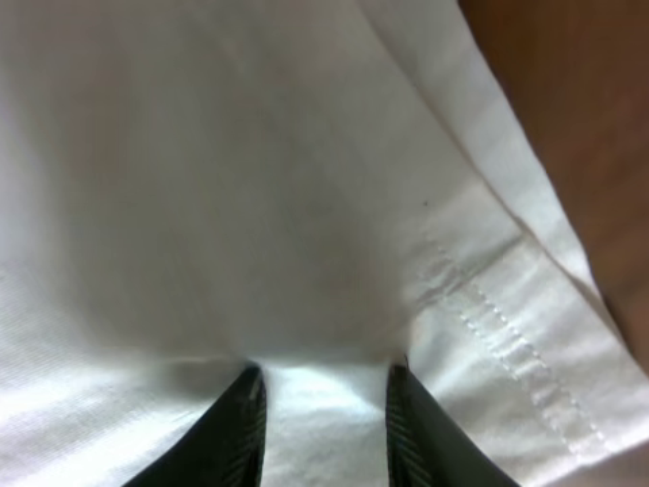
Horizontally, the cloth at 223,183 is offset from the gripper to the left.
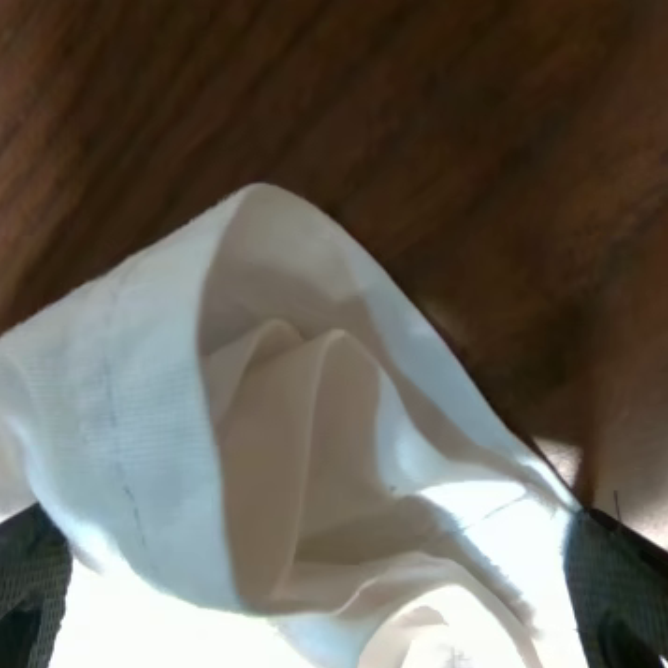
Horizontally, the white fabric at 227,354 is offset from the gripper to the left.
